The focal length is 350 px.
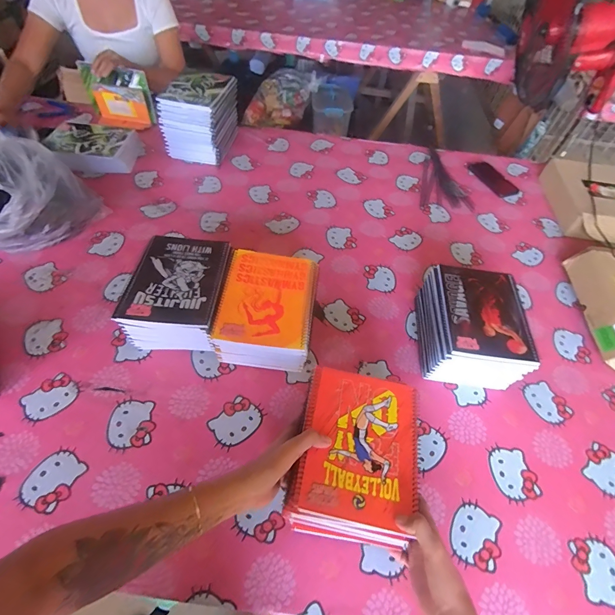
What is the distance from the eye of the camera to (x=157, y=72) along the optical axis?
1339 millimetres

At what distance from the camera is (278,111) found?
2164 mm

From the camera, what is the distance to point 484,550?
1.698ft

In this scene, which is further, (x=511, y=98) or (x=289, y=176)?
(x=511, y=98)

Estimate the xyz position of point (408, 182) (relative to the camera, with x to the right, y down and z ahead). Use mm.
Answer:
(309, -382, 1067)

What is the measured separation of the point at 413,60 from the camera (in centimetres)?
186.7

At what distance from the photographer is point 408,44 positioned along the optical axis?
183.9cm

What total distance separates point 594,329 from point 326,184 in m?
0.76

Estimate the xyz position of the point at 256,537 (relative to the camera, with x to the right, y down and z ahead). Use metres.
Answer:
(-0.074, 0.333, 0.506)

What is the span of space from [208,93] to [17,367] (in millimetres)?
818

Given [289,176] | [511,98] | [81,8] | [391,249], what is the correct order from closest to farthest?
1. [391,249]
2. [289,176]
3. [81,8]
4. [511,98]

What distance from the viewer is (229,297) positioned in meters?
0.60

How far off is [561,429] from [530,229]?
0.58 meters

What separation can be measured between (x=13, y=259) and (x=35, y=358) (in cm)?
28.4

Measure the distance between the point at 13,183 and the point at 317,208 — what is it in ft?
2.15

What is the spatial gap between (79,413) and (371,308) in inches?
22.95

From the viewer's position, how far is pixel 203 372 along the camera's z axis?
0.65m

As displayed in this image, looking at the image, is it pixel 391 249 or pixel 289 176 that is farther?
pixel 289 176

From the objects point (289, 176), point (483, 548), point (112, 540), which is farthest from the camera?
point (289, 176)

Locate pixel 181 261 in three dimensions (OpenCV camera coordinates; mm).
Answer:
(-235, -87, 653)

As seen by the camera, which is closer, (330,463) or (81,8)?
(330,463)

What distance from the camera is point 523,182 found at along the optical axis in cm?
110.0

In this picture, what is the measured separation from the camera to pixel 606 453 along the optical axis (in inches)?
24.22
